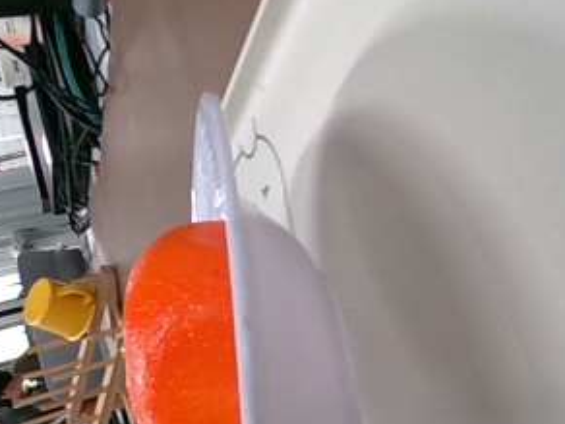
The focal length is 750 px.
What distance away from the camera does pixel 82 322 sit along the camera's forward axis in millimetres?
1018

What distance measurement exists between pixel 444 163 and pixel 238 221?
3.04 inches

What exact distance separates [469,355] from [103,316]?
872mm

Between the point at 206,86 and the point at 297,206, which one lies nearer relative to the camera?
the point at 297,206

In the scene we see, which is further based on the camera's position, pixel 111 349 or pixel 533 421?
pixel 111 349

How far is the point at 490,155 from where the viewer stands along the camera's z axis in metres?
0.200

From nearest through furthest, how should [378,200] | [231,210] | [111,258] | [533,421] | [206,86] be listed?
[231,210] → [533,421] → [378,200] → [206,86] → [111,258]

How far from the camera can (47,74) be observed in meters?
0.897

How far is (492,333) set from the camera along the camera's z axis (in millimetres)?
215

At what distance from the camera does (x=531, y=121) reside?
182mm

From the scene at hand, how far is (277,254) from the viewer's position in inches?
7.18

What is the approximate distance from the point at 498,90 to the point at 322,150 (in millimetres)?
115

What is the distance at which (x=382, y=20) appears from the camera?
237 mm

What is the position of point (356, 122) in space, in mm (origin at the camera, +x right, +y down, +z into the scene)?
(27, -31, 267)

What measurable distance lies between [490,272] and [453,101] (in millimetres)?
49

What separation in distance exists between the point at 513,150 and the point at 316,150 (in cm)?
12.4

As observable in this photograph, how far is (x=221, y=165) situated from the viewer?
0.192 meters

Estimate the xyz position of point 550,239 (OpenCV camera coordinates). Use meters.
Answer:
(0.067, 0.007, 0.184)

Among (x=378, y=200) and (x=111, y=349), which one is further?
(x=111, y=349)

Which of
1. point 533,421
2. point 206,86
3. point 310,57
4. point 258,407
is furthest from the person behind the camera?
point 206,86

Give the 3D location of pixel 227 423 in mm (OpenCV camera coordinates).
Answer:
(-14, 55, 194)

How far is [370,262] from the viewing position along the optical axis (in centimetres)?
27.9

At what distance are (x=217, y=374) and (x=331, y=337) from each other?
0.035m
